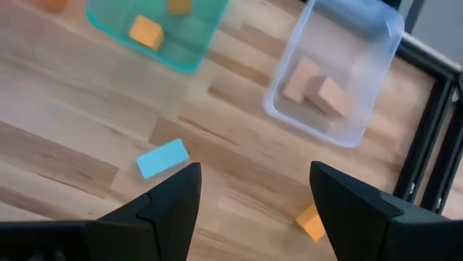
Estimate the actual length of the teal block at x=163, y=157.

6.2cm

Please work out how wide the teal block at x=163, y=157 is.

3.0cm

Could you tell me how far apart the teal block at x=163, y=157 and the orange block at x=311, y=222 really are?

21.6cm

